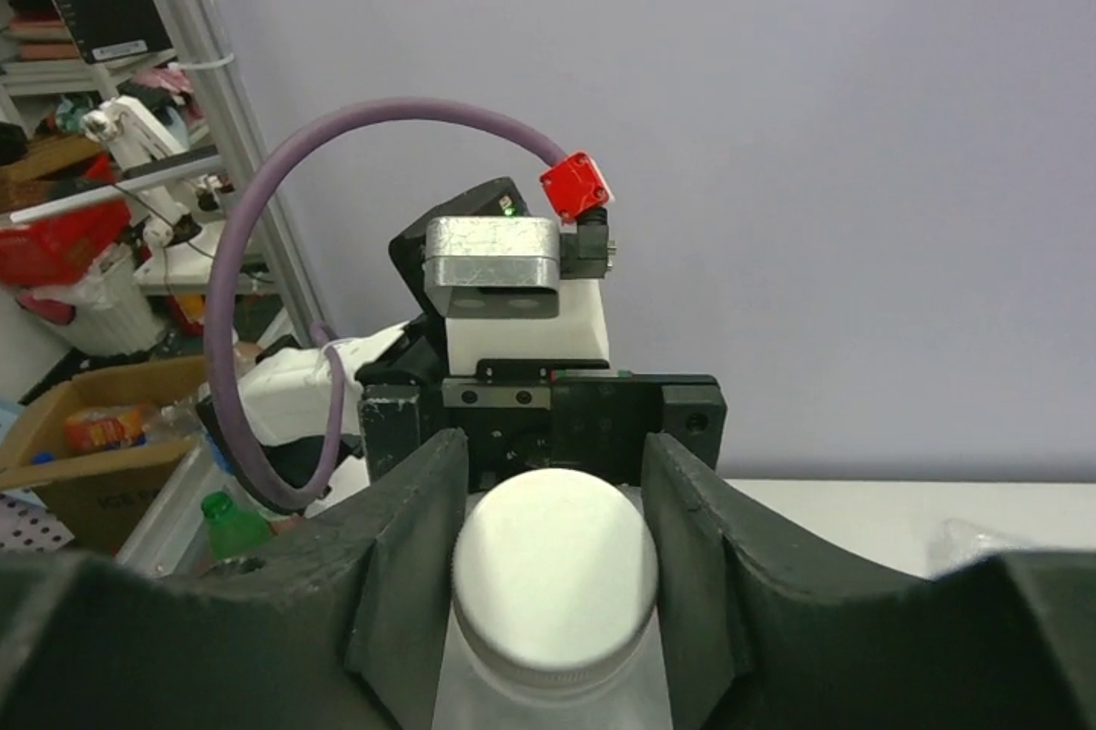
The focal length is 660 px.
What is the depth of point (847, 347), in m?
0.699
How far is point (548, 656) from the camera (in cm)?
11.2
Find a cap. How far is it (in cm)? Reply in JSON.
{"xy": [554, 551], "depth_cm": 12.1}
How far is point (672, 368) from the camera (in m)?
0.738
